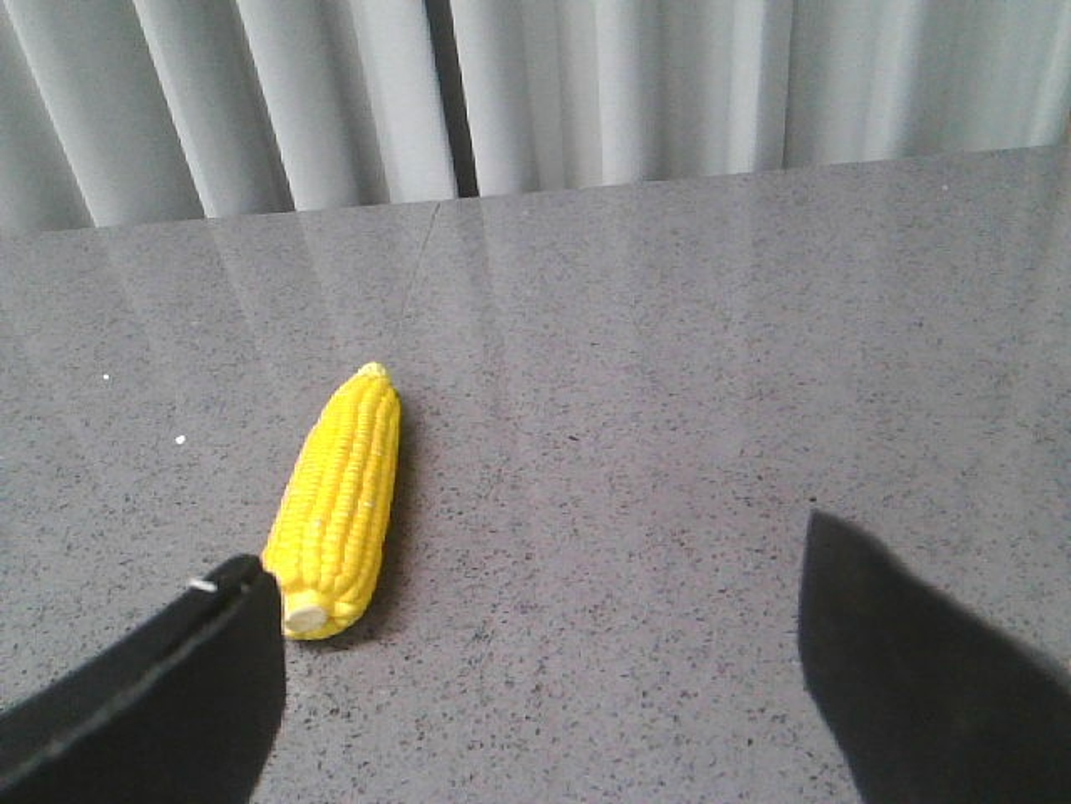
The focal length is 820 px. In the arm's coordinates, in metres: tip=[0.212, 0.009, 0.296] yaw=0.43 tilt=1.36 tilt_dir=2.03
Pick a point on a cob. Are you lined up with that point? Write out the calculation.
Cob: pixel (325, 543)
Going straight down, the gripper lands: below the picture
Error right in the picture ≈ -0.107 m
Error up in the picture ≈ 0.167 m
Picture right, in the arm's axes = (cos(yaw), sin(yaw)) = (cos(0.43), sin(0.43)) = (0.909, 0.417)
Picture up, in the arm's axes = (-sin(yaw), cos(yaw)) = (-0.417, 0.909)
Move = error right × picture right + error up × picture up = -0.107 × (0.909, 0.417) + 0.167 × (-0.417, 0.909) = (-0.167, 0.107) m
Target = tip + move = (0.212, 0.009) + (-0.167, 0.107) = (0.045, 0.116) m
Length of the move = √((-0.167)² + 0.107²) = 0.198 m
Lined up (within 0.02 m)? 0.198 ≥ 0.02, so no
